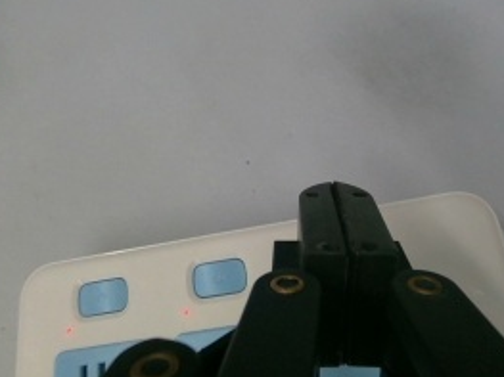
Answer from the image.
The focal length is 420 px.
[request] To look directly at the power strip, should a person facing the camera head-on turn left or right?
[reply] right
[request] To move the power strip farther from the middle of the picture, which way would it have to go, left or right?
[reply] left
